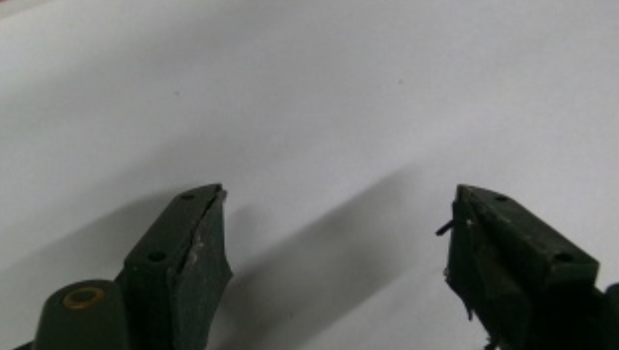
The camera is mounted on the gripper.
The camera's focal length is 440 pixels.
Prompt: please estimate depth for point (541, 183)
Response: 140 mm

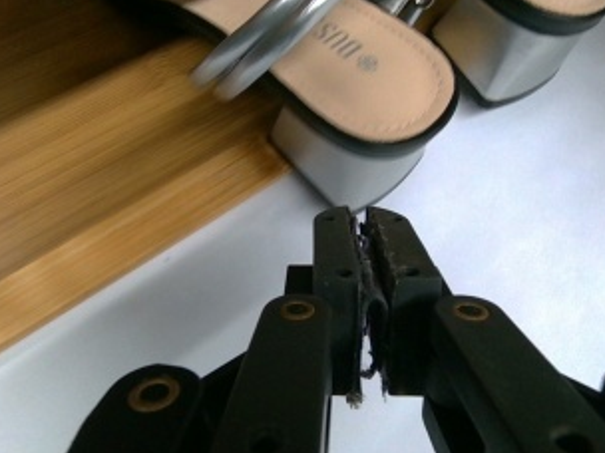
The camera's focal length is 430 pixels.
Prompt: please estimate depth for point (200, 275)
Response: 176 mm

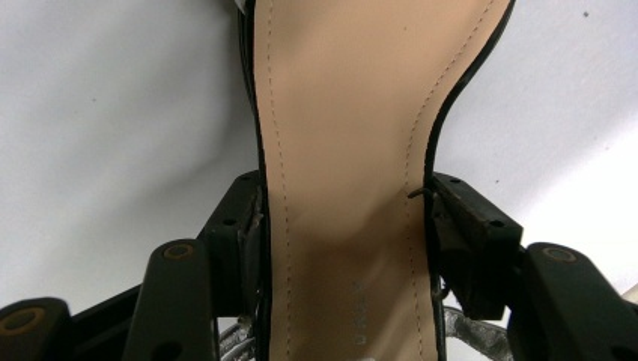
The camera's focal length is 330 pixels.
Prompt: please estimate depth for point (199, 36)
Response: 109 mm

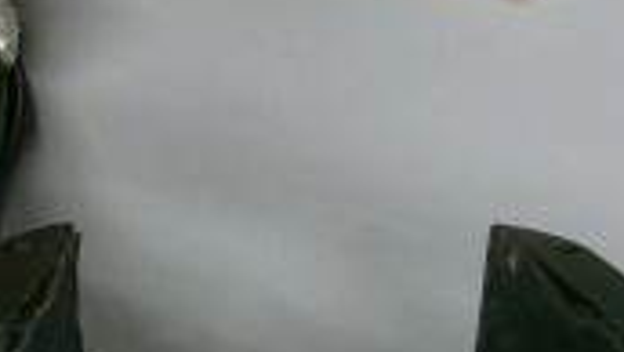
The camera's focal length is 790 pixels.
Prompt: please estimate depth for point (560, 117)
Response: 178 mm

